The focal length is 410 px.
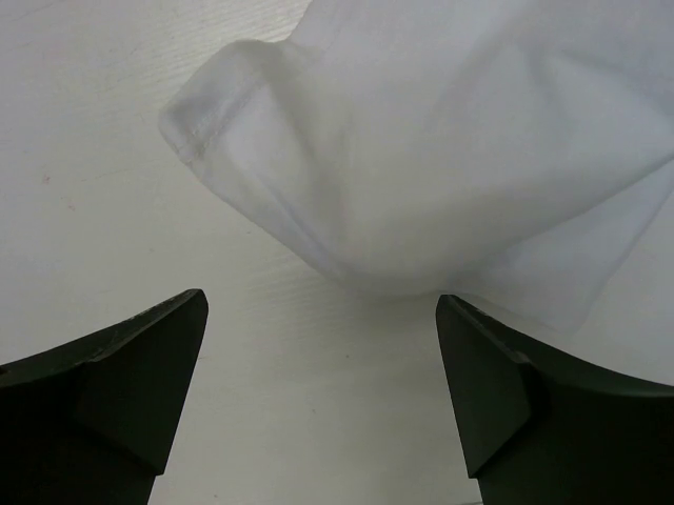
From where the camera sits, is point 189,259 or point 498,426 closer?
point 498,426

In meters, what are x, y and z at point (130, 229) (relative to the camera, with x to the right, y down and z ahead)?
(-0.131, -0.018, 0.258)

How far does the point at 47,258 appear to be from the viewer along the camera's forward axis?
268mm

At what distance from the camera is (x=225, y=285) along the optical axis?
0.263 m

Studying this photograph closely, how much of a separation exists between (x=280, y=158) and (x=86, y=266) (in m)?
0.149

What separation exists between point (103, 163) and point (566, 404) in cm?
26.8

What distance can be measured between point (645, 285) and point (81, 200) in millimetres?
349

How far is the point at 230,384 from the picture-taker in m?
0.283

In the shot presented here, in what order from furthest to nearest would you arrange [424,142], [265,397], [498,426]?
[265,397] > [424,142] > [498,426]

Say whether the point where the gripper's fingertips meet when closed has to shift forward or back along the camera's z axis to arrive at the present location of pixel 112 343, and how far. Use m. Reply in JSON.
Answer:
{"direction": "back", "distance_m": 0.054}

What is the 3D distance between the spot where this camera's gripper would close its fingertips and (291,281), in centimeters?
11.2

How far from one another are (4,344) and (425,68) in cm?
33.7

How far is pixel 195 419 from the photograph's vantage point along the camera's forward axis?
0.294m

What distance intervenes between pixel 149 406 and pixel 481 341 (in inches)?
3.44

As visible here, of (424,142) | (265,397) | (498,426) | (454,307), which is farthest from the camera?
(265,397)

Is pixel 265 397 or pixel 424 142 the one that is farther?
pixel 265 397

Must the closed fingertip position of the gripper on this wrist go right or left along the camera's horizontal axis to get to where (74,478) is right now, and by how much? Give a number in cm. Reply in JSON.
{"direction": "left", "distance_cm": 4.4}

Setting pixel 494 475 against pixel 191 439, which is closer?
pixel 494 475

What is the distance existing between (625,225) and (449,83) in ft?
0.430

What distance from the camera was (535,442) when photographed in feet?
0.251

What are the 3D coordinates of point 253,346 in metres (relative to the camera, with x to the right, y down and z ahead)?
(-0.056, 0.059, 0.274)

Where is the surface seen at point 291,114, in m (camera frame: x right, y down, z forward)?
(-0.026, -0.082, 0.232)

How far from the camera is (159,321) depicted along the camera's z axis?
0.112m

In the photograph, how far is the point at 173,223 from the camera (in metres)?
0.254

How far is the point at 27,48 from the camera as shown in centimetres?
23.4

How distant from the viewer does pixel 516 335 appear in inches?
4.05

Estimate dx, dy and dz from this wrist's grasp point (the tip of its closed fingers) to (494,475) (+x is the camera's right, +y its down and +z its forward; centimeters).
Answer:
(4.3, 3.4, -5.3)
